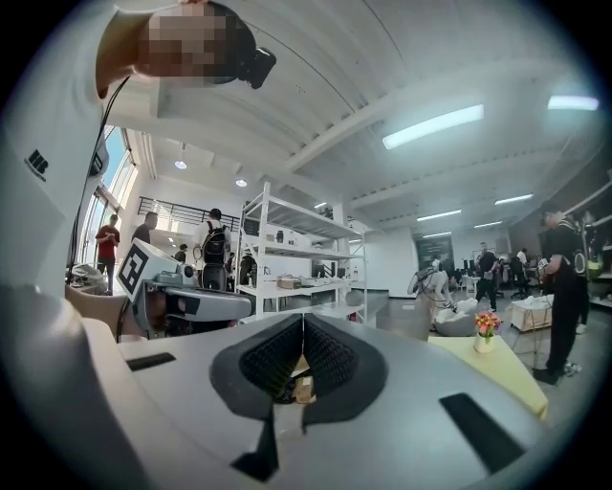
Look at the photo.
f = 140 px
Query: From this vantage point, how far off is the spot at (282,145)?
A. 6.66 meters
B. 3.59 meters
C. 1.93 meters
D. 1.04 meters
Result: C
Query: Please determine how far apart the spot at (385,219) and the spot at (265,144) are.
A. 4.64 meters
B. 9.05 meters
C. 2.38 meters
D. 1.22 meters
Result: A
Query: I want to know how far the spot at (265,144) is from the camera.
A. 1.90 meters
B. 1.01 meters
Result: A
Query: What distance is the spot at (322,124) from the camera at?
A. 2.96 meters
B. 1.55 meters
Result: B
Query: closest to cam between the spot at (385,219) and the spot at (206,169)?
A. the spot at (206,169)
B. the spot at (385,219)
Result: B
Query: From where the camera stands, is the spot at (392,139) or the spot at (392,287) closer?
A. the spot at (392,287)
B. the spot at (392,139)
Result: B
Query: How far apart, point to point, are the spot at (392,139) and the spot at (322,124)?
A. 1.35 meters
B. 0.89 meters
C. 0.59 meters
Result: B
